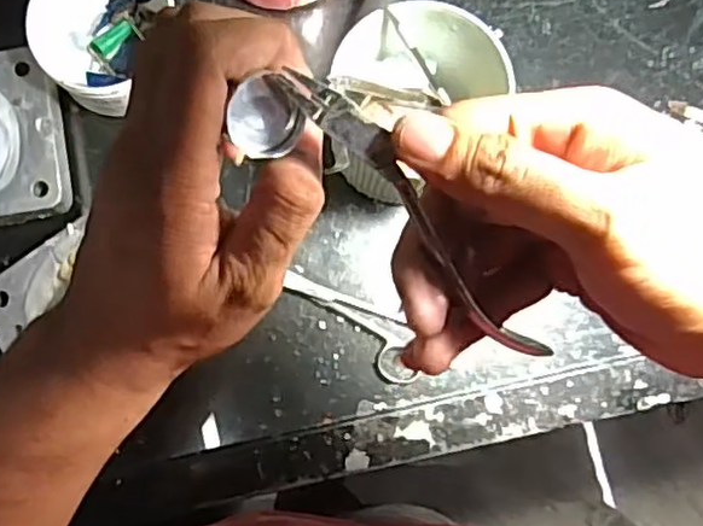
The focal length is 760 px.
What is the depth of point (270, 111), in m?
0.23
